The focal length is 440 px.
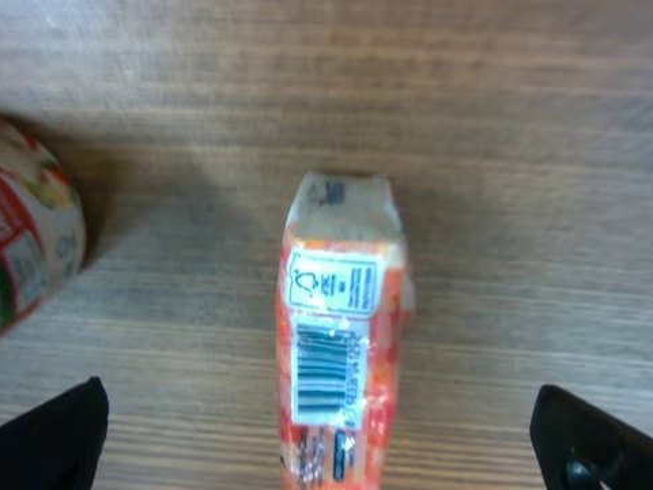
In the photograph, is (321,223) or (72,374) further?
(72,374)

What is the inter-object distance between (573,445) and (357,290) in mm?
48

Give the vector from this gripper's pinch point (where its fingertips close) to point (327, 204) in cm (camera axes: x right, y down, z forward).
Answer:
(0.2, -4.4, 0.5)

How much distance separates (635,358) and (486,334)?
51mm

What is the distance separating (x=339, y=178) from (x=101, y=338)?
11.0cm

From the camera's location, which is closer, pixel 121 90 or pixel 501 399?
pixel 121 90

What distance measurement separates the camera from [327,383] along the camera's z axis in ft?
0.315

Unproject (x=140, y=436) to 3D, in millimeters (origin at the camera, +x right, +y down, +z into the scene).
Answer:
(-78, 80, 183)

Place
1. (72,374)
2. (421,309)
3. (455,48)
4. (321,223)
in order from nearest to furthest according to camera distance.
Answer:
1. (321,223)
2. (455,48)
3. (421,309)
4. (72,374)

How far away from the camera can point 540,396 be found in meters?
0.093

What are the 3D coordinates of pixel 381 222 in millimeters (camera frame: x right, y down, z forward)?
(11, -5, 90)

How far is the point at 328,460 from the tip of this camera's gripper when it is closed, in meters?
0.020

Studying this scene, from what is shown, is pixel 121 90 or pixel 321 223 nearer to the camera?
pixel 321 223

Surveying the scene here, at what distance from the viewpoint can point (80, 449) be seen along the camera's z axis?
0.084m

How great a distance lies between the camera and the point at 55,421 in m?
0.076

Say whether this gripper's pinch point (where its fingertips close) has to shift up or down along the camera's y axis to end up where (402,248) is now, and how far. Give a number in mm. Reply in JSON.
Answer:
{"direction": "up", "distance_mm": 34}

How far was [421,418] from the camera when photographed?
0.549 feet

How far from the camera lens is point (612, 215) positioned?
131mm

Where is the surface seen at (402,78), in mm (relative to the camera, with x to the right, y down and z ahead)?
(21, -46, 121)

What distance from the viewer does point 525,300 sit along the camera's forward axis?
0.474ft

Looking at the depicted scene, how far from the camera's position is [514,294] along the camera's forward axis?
0.144 m

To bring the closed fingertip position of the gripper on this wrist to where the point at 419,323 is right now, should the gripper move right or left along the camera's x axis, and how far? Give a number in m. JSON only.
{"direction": "right", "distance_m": 0.033}

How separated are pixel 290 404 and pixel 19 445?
0.169 feet

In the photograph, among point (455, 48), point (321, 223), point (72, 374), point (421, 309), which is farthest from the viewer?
point (72, 374)

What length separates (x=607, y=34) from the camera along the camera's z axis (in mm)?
113

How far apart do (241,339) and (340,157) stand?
0.247 feet

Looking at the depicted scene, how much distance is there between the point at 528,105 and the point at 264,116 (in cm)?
7.4
